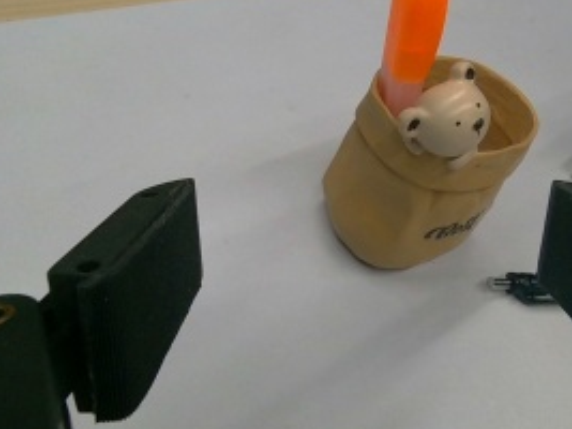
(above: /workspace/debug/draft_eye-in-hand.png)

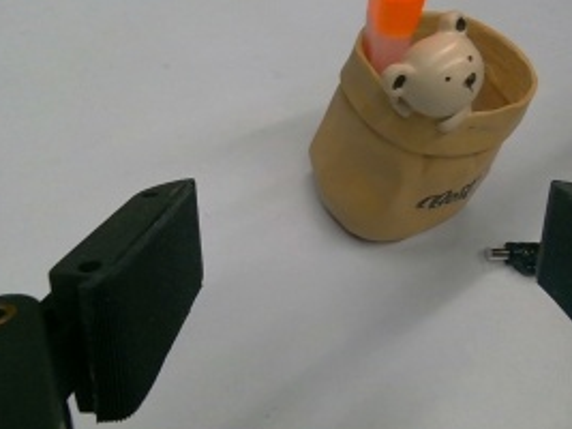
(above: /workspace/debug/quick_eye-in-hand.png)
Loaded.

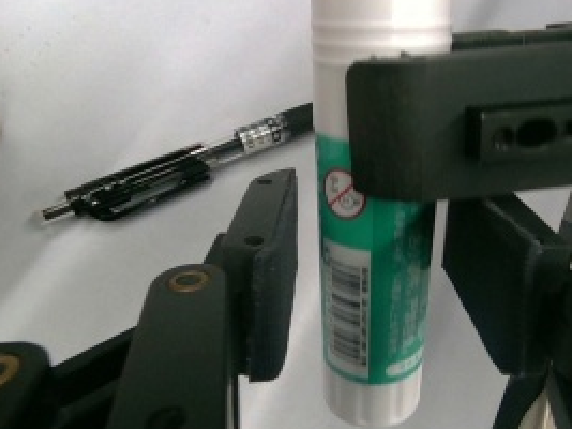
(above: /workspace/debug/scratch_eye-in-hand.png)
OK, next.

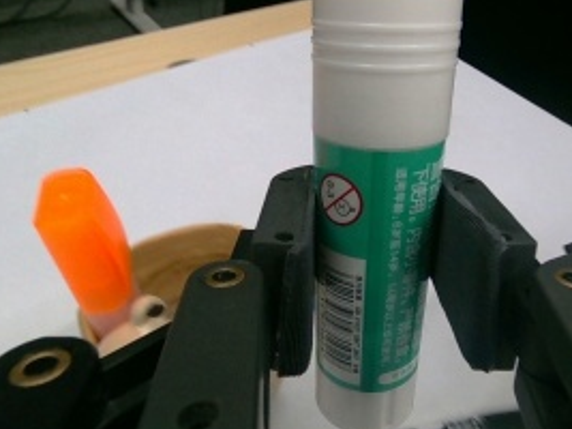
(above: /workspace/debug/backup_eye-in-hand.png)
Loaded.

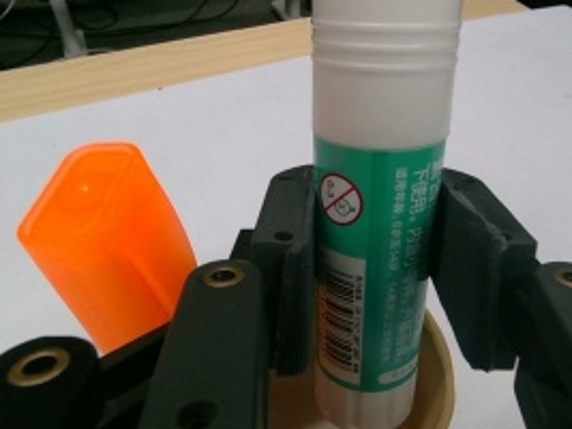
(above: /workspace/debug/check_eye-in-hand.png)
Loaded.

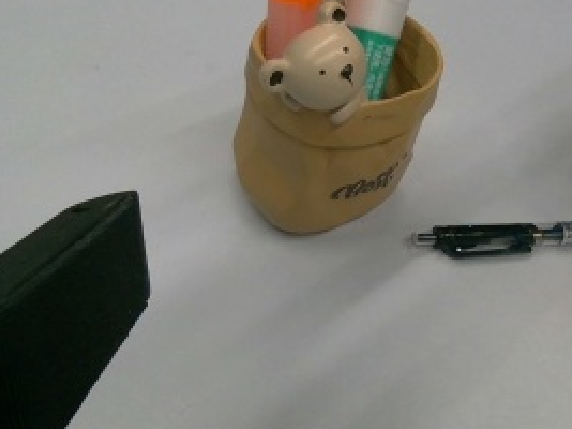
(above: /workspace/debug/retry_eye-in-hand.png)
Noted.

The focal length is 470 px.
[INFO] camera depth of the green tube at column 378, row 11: 17 cm.
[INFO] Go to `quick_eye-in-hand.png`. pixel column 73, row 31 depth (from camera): 29 cm.
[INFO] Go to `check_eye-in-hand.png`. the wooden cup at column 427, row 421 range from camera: 10 cm.
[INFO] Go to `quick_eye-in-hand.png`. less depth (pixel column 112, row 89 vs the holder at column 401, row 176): The holder at column 401, row 176.
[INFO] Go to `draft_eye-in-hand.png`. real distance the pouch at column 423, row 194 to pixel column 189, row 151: 14 cm.
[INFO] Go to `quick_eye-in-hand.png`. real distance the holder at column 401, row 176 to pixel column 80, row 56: 20 cm.
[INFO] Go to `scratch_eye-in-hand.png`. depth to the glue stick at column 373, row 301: 10 cm.
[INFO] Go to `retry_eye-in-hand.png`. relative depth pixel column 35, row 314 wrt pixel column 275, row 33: -11 cm.
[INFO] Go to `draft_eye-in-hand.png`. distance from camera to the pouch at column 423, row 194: 18 cm.
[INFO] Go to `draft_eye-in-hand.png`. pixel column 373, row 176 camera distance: 19 cm.
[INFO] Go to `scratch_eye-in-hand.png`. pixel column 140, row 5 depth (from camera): 20 cm.
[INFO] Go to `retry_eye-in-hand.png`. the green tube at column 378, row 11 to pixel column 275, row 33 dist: 4 cm.
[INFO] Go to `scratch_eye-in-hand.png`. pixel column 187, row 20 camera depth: 21 cm.
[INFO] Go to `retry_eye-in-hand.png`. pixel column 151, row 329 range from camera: 19 cm.
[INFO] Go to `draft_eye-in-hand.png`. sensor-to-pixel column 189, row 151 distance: 26 cm.
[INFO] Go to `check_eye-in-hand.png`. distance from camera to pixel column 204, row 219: 24 cm.
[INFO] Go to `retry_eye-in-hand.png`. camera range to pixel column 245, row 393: 18 cm.
